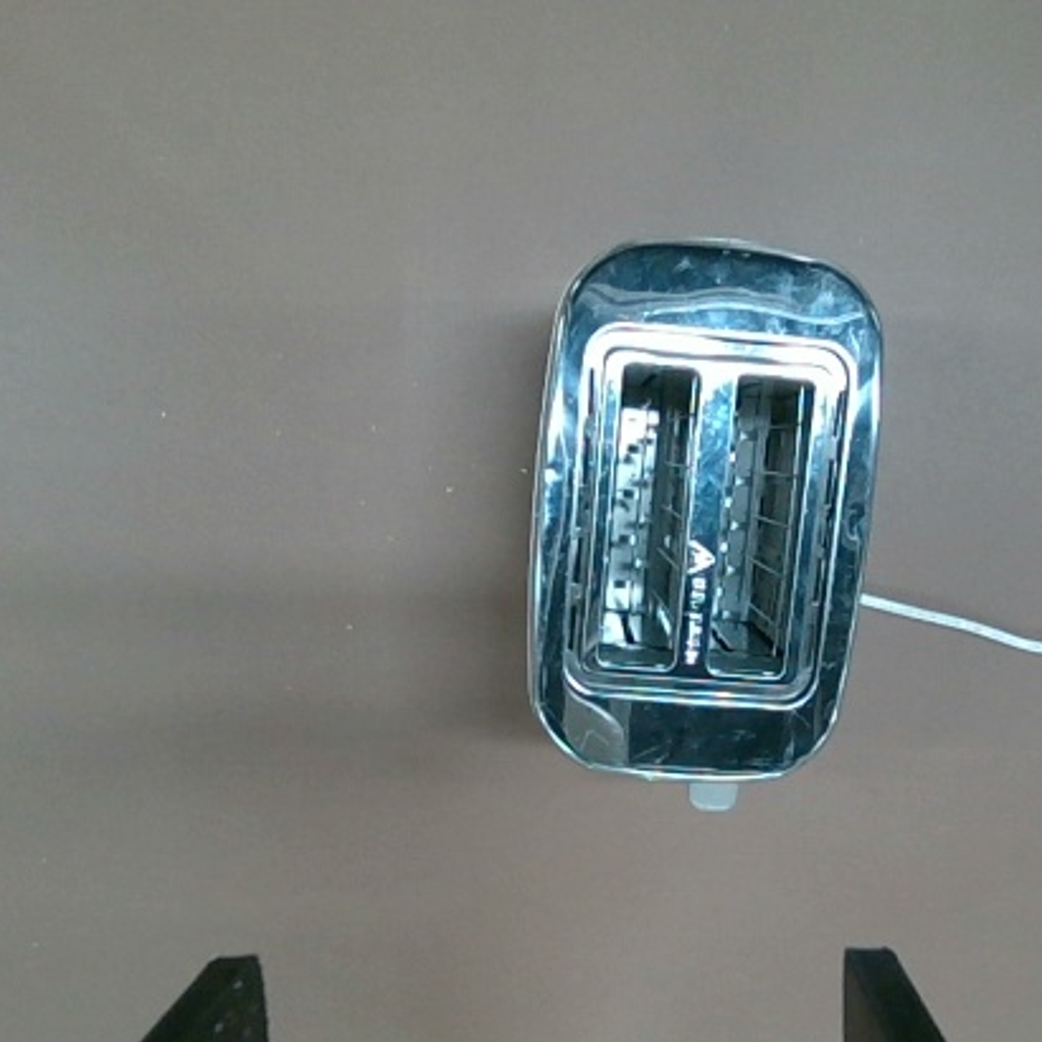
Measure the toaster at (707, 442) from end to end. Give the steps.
Actual size ≈ 24.4 cm
Edge pixels: (683, 778), (722, 244)
Size in the image = √((722 - 683)² + (778 - 244)²) = 535 px
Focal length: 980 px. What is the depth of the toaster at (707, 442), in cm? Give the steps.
Distance = focal length · actual size / size in the image = 980 · 24.4 / 535 = 44.7 cm
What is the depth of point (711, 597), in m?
0.455
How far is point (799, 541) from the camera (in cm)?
45.6
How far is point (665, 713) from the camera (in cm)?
46.3
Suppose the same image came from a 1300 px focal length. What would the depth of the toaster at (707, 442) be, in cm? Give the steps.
Distance = focal length · actual size / size in the image = 1300 · 24.4 / 535 = 59.3 cm
